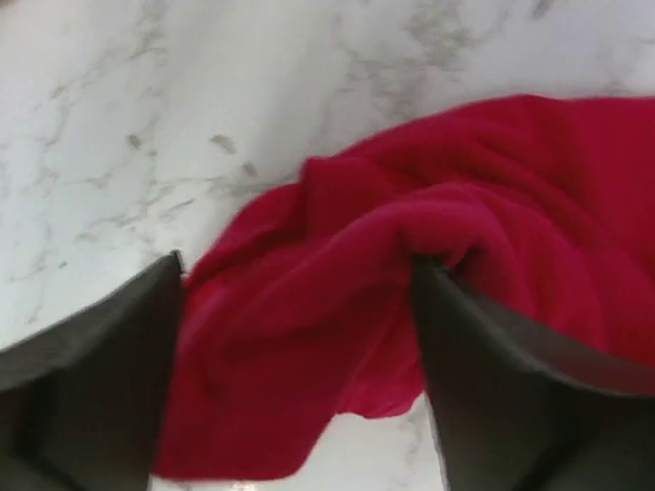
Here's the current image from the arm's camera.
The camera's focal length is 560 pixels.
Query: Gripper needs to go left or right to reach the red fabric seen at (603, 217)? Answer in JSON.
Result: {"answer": "right"}
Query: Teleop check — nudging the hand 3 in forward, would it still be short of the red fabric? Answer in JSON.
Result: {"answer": false}
